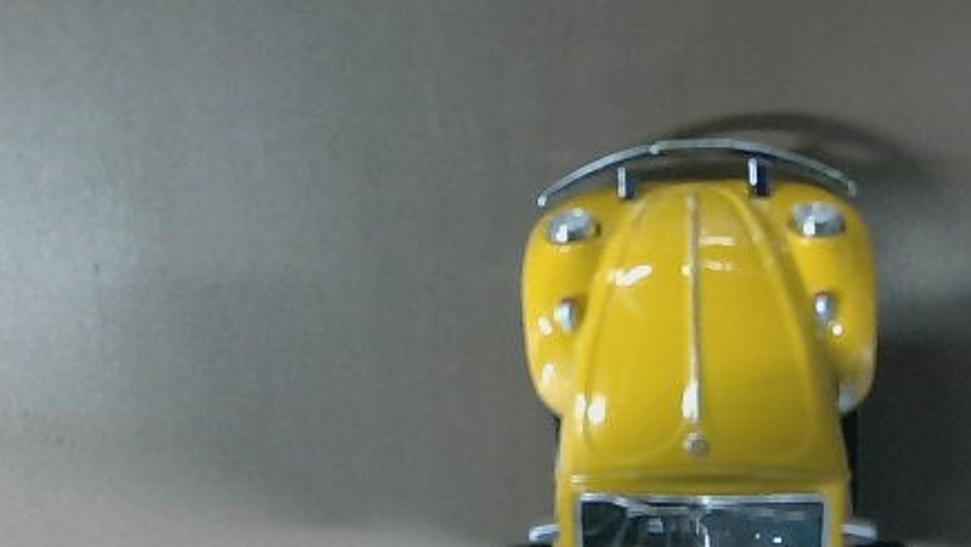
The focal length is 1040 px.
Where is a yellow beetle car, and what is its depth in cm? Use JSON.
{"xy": [697, 271], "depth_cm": 13.1}
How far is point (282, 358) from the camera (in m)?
0.168
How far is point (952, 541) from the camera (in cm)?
16.7
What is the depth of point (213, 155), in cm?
16.2
